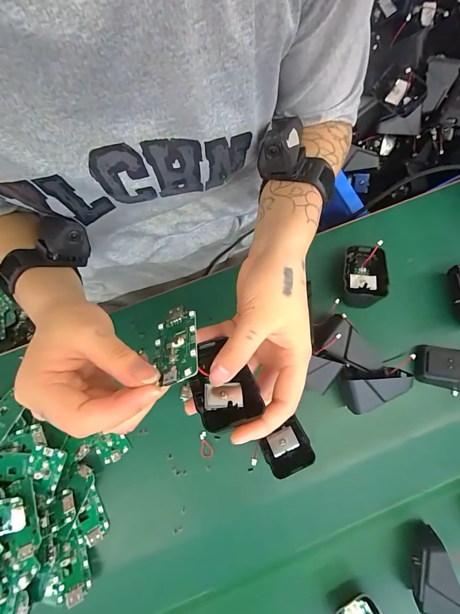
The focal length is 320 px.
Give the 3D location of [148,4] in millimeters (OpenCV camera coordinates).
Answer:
(-41, -153, 161)

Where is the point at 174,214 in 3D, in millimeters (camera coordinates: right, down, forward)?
(-62, -104, 359)

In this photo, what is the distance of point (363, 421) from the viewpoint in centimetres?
38.1

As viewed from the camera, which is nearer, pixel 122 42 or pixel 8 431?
pixel 122 42

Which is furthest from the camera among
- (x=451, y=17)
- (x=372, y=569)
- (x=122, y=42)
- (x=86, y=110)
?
(x=451, y=17)

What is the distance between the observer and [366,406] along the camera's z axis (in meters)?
0.316

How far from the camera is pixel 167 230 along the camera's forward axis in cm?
36.8

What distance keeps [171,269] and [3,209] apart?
0.188m

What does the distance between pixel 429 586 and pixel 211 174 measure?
0.425 m

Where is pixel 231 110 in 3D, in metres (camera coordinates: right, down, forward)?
(0.001, -0.144, 0.234)

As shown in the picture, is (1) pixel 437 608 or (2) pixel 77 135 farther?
(1) pixel 437 608

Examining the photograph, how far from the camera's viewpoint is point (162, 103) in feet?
0.708

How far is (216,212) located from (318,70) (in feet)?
0.550

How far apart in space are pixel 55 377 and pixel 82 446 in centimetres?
17.9

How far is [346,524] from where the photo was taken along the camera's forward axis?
35.5cm

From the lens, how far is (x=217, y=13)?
177mm

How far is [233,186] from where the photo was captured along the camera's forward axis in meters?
0.384

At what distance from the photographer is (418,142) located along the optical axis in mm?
465

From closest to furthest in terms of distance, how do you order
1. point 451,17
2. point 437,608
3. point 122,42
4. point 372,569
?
point 122,42
point 437,608
point 372,569
point 451,17

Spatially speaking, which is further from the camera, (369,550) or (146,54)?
(369,550)

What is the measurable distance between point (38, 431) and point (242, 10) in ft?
1.215

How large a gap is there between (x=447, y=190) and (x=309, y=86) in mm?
241

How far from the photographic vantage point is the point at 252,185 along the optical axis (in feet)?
1.273
